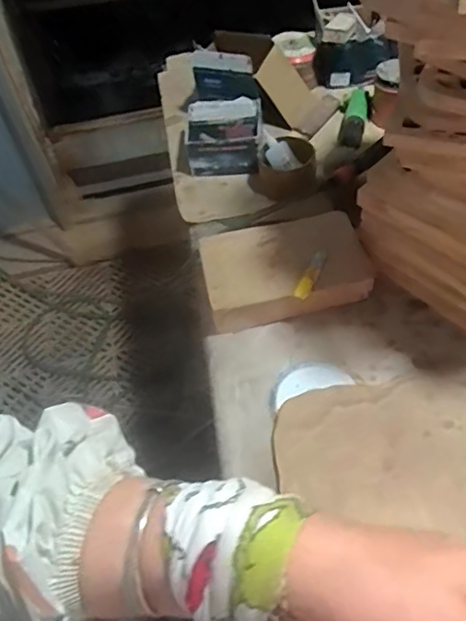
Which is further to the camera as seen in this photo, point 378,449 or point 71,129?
point 71,129

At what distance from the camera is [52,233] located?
5.829ft

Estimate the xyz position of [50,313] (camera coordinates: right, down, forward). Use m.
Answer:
(-0.505, 0.004, 1.645)

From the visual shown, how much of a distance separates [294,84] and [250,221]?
0.43 metres

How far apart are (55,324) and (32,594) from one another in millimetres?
1415

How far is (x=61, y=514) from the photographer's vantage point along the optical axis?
0.29 meters

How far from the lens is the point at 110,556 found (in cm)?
28.0

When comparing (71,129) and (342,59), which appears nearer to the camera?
(342,59)

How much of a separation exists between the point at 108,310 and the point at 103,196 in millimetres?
395

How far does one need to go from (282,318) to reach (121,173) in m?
1.12

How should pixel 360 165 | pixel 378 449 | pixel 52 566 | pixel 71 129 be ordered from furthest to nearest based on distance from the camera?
pixel 71 129
pixel 360 165
pixel 378 449
pixel 52 566

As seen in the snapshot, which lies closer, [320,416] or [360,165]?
[320,416]

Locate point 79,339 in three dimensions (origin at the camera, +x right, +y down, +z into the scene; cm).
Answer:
(-41.2, 7.3, 159.8)

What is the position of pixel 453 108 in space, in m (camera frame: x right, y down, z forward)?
(0.238, -0.219, 0.585)

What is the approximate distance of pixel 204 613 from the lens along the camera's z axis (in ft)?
0.88

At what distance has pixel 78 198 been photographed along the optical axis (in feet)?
5.83

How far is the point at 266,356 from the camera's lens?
763mm

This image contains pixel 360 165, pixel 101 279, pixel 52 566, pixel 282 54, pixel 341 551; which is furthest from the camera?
pixel 101 279

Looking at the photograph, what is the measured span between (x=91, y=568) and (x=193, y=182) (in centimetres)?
78.3

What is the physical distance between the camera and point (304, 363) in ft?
2.49

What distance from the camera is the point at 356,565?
0.801ft

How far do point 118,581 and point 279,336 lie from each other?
521 millimetres

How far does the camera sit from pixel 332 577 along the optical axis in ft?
0.80
